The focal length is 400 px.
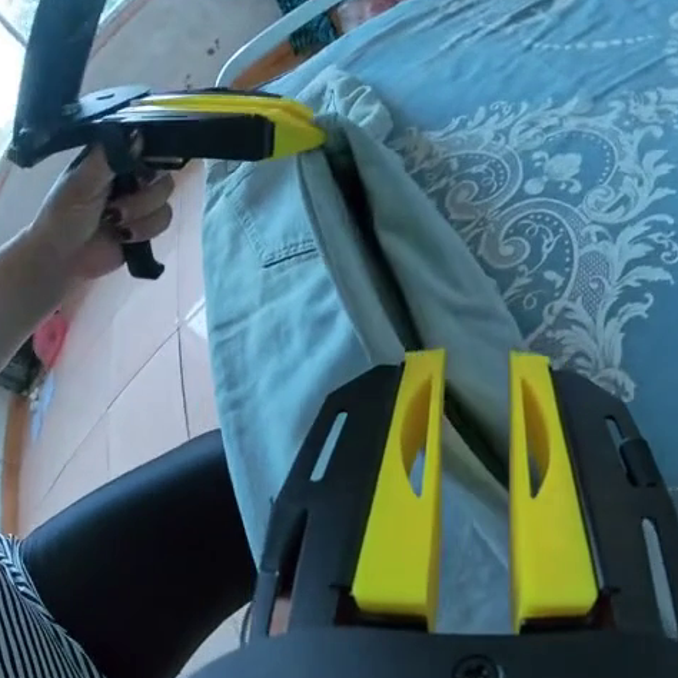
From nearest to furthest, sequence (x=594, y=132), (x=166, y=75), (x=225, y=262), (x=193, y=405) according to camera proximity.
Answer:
(x=594, y=132)
(x=225, y=262)
(x=193, y=405)
(x=166, y=75)

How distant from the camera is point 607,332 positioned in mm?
304

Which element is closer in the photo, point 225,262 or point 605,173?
point 605,173

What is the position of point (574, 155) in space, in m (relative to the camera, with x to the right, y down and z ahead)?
(0.266, -0.232, 0.402)

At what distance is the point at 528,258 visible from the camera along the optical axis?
0.38 metres

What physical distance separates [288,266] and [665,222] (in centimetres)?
46.0

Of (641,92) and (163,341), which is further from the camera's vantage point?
(163,341)

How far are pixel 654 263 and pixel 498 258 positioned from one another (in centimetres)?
16.5

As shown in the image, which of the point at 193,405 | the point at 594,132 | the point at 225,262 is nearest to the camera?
the point at 594,132

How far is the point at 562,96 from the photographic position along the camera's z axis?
451 millimetres

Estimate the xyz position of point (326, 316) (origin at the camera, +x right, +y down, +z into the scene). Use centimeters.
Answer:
(-1.4, -2.5, 47.0)

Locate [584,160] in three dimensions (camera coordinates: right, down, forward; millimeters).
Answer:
(273, -221, 390)

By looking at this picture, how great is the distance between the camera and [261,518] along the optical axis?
0.40m

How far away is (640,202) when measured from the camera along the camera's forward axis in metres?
0.33

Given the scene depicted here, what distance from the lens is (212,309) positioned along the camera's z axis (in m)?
0.60

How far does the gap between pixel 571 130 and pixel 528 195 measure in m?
0.12

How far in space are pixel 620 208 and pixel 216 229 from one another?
23.97 inches

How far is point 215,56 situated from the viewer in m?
3.20

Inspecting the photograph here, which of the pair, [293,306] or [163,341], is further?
[163,341]

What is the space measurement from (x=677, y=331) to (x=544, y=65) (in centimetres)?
49.5

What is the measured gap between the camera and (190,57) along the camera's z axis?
10.301 feet

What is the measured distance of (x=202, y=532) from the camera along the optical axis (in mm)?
474

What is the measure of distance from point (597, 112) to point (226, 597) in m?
0.81
